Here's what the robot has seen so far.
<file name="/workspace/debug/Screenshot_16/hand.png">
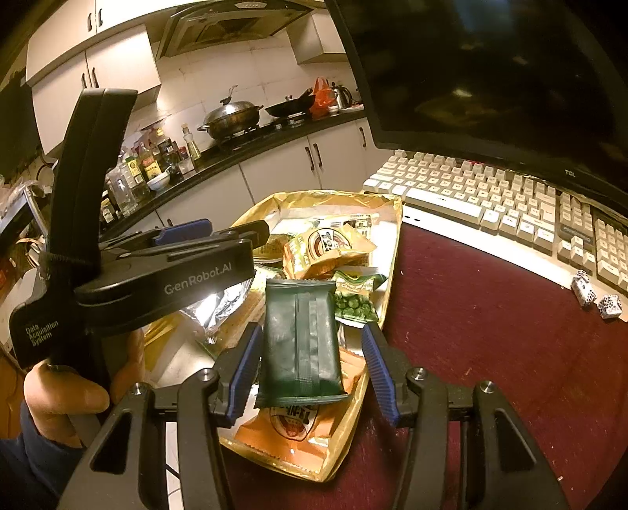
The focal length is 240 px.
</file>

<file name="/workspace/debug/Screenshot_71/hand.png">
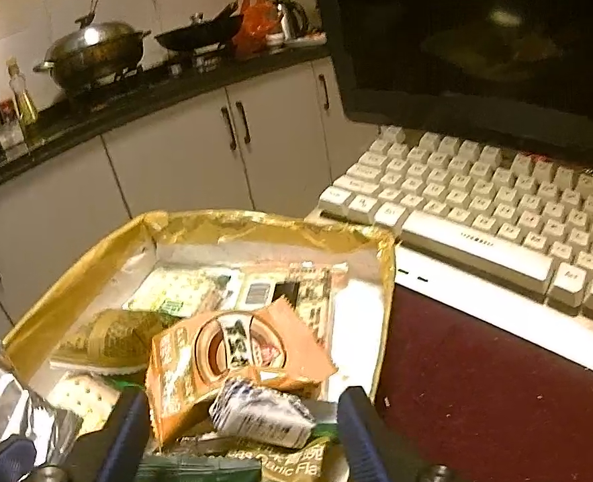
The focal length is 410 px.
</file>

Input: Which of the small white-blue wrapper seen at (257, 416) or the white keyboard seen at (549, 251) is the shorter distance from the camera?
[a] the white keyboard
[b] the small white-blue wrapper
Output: b
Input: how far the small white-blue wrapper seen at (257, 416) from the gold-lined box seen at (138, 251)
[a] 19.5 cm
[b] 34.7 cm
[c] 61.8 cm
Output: a
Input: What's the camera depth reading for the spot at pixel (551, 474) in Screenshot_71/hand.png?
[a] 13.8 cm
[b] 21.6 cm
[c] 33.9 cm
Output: a
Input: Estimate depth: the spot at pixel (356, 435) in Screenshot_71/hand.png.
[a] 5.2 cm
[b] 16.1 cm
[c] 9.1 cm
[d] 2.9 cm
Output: c
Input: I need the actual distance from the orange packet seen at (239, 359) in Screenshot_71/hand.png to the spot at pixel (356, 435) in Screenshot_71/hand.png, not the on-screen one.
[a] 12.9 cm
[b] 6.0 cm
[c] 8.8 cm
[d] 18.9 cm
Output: c
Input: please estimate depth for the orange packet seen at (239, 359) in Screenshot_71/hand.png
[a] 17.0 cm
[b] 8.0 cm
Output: a
